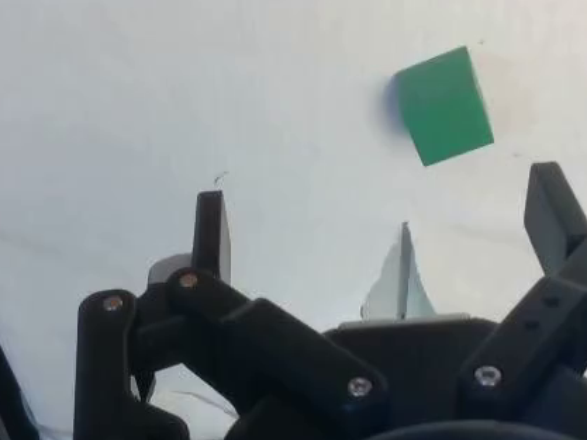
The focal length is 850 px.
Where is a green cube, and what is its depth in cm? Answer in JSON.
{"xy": [445, 104], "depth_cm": 56.4}
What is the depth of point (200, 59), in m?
0.590
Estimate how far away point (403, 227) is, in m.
0.699
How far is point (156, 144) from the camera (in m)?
0.643
